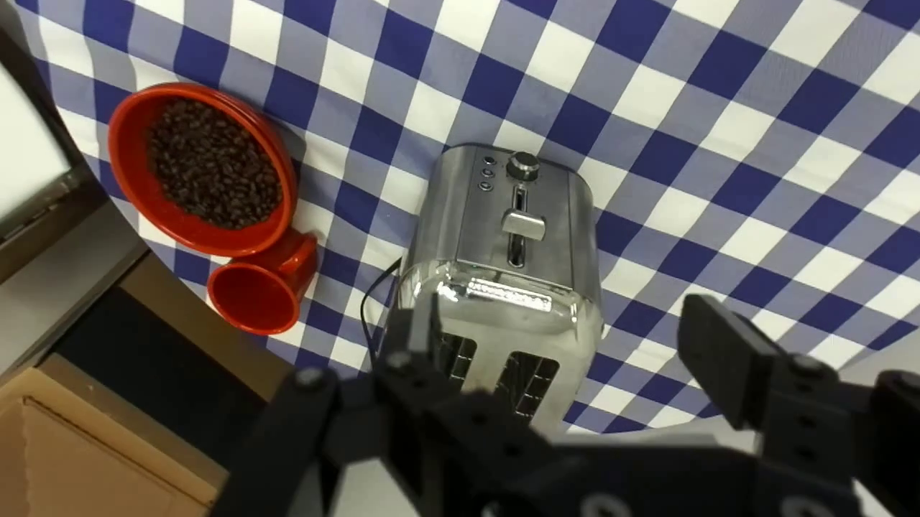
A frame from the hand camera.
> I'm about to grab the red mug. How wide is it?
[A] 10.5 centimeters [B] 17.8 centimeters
[A]
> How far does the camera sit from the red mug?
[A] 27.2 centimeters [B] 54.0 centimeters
[B]
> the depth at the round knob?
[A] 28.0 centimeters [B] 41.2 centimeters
[B]
